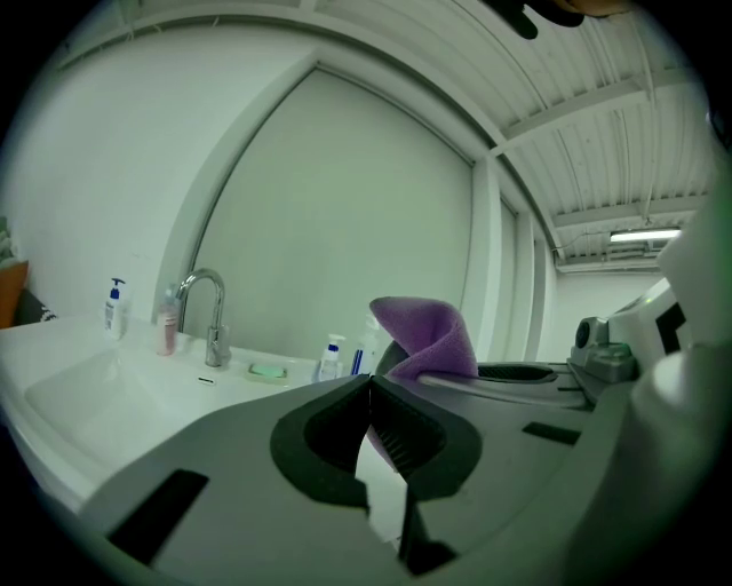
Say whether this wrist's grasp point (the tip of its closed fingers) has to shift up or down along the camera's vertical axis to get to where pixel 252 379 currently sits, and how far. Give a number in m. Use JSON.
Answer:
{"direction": "down", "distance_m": 0.175}

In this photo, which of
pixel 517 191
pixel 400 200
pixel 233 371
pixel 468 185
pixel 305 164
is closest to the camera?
pixel 233 371

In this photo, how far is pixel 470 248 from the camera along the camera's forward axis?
1.225m

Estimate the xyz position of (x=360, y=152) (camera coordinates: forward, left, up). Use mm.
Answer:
(805, 44, 767)

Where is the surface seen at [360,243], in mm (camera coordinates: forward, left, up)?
(821, 38, 234)

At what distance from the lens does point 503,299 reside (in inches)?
60.17

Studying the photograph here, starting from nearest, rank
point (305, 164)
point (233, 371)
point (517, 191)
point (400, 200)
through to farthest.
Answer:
point (233, 371)
point (305, 164)
point (400, 200)
point (517, 191)

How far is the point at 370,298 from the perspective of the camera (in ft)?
2.785

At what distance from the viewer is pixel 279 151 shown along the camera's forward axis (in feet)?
2.037

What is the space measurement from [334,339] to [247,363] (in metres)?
0.260

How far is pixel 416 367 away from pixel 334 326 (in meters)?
0.682

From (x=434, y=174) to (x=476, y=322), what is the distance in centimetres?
109.1

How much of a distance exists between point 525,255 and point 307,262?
232.6 centimetres

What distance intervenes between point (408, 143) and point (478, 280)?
108.9 cm

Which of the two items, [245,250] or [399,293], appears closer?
[245,250]

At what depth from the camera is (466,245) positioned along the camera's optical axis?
1214 millimetres

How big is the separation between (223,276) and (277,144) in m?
0.649

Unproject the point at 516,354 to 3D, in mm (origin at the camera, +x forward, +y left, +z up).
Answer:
(1489, -1613, -690)

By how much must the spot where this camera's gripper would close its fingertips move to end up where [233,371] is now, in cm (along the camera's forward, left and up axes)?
(26.0, 37.0, -16.2)

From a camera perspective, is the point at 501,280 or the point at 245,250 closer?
the point at 245,250

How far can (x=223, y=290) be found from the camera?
0.364 m

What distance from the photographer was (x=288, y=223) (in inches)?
26.17

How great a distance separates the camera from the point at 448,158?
115.5cm

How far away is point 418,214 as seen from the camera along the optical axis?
3.245 ft

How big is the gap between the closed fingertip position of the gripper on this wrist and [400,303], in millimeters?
56

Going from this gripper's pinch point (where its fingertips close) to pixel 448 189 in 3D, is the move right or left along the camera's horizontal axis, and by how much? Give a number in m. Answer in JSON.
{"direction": "right", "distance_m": 0.602}

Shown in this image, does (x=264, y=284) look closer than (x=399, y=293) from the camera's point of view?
Yes
